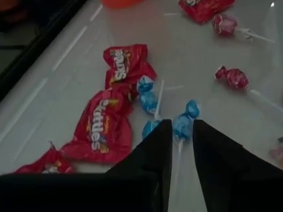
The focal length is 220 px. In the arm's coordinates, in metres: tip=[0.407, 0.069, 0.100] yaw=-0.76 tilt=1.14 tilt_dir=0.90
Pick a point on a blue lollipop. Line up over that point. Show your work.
Blue lollipop: at (183, 126)
Spot straight below the gripper: (201, 197)
Offset right in the picture ≈ -0.008 m
Offset up in the picture ≈ 0.056 m
Picture right, in the arm's axes = (cos(yaw), sin(yaw)) = (cos(-0.76), sin(-0.76)) = (0.725, -0.689)
Picture up, in the arm's axes = (-sin(yaw), cos(yaw)) = (0.689, 0.725)
Move = offset right × picture right + offset up × picture up = -0.008 × (0.725, -0.689) + 0.056 × (0.689, 0.725) = (0.033, 0.046) m
Goal = tip + move = (0.407, 0.069) + (0.033, 0.046) = (0.440, 0.115) m
Distance to move = √(0.033² + 0.046²) = 0.057 m
Lined up before the move (within 0.02 m)? 0.057 ≥ 0.02, so no
